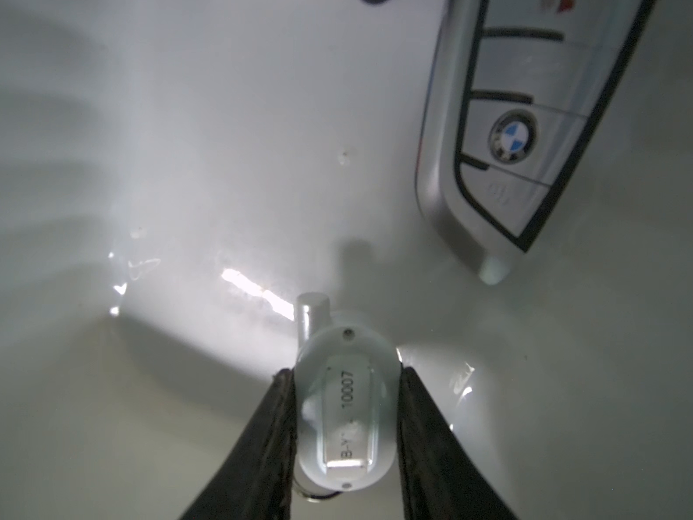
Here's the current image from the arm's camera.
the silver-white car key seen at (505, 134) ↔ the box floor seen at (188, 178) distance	9 cm
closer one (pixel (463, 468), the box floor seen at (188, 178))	pixel (463, 468)
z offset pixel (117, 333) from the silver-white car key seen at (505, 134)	3 cm
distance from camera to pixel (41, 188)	9 cm
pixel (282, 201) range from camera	9 cm
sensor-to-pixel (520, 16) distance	7 cm
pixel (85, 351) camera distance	11 cm
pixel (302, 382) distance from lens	9 cm
